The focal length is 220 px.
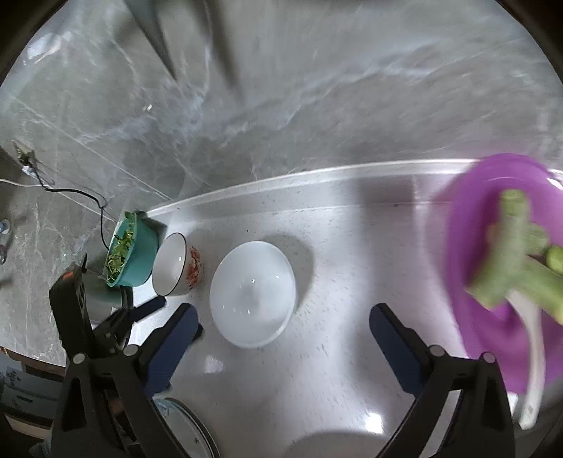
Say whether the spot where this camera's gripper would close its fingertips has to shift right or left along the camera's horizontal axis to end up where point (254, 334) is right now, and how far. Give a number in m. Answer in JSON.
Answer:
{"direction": "left", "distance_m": 0.035}

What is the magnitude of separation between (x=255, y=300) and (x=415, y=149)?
280 mm

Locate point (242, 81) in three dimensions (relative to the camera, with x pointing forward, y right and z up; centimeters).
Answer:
(14.6, -3.5, 14.1)

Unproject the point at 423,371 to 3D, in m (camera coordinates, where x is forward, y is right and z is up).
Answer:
(0.056, 0.052, -0.047)

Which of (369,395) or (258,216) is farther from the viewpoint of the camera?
(258,216)

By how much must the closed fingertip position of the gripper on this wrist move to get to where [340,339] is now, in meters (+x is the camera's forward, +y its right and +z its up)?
(0.097, 0.065, -0.073)

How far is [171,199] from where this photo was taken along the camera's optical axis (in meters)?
0.390

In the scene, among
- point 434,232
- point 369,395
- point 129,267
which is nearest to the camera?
point 369,395

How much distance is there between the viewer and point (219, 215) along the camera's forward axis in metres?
0.388

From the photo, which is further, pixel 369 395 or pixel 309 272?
pixel 309 272

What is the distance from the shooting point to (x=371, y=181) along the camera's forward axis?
225mm

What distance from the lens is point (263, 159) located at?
252 millimetres

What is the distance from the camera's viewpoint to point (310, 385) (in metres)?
0.219

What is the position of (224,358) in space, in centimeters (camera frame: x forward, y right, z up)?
(28.9, -8.9, -17.6)

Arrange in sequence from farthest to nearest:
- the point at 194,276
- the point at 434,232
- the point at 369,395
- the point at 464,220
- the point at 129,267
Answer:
the point at 129,267 > the point at 194,276 > the point at 434,232 > the point at 369,395 > the point at 464,220

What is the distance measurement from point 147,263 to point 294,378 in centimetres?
42.7

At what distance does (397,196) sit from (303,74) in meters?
0.176

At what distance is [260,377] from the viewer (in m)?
0.253

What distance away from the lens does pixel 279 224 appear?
0.321 m

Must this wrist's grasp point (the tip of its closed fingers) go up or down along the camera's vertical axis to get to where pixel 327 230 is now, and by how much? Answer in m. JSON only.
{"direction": "up", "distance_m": 0.055}

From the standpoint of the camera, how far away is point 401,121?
0.158 meters

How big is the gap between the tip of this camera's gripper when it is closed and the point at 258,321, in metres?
0.162

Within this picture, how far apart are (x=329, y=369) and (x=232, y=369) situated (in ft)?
0.488

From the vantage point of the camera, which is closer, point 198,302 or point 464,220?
point 464,220

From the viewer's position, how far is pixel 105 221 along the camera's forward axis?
58.1 cm

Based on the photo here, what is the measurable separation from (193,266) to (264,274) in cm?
12.6

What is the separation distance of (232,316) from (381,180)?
24.7 centimetres
